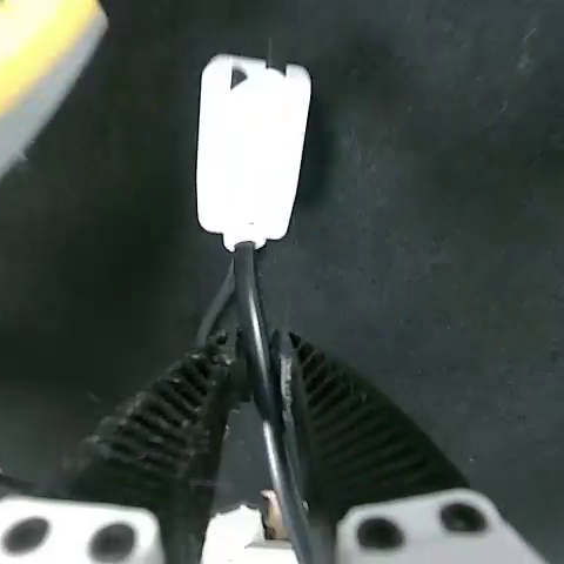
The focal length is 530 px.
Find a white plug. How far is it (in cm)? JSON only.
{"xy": [252, 105], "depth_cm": 14.4}
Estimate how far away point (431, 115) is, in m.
0.163
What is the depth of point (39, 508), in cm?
7.6
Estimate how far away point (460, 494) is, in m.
0.079
